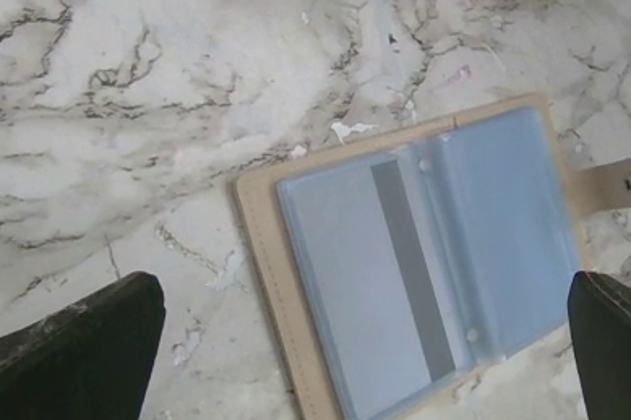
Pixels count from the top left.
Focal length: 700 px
Q: Should a person facing the camera turn left to look at the card at (416,271)?
A: Yes.
Q: If this image were displayed mirrored, would the card at (416,271) show up on the right or left half?
A: Left.
